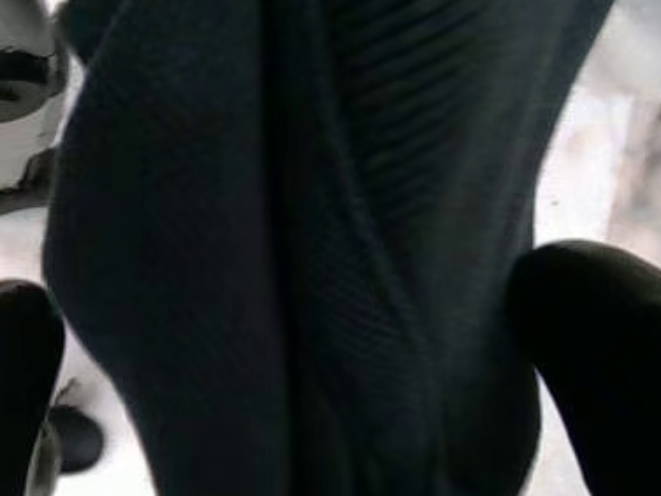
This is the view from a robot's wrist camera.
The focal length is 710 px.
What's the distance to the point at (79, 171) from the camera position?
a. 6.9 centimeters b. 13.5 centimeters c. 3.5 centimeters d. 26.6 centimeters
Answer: a.
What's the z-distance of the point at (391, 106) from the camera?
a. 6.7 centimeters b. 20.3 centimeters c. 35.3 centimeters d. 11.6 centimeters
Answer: a.
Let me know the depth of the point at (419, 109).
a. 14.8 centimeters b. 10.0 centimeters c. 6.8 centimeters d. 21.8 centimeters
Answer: c.
